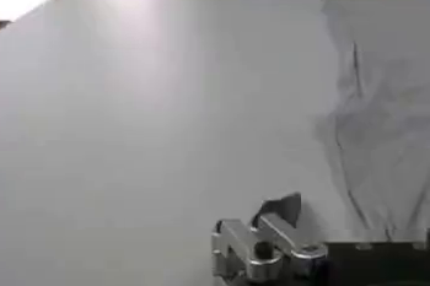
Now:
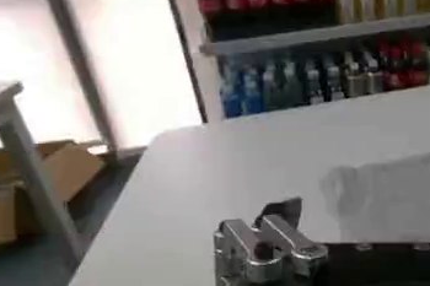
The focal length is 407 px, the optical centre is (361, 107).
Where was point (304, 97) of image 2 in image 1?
hidden
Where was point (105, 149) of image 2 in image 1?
hidden
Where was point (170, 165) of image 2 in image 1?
[74, 13]
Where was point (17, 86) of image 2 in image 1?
out of view
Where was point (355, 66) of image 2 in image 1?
out of view
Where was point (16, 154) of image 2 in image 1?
out of view
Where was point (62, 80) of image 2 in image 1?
out of view
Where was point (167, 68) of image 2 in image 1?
out of view
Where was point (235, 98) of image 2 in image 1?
out of view
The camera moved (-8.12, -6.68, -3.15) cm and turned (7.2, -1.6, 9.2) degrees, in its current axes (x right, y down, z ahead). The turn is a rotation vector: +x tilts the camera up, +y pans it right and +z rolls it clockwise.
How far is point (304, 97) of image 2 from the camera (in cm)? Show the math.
Match in image 1: hidden, so can't triangulate
Depth by eye ~ 142.1 cm
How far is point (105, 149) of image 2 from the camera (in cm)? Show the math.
Match in image 1: hidden, so can't triangulate
Depth by eye ~ 198.0 cm
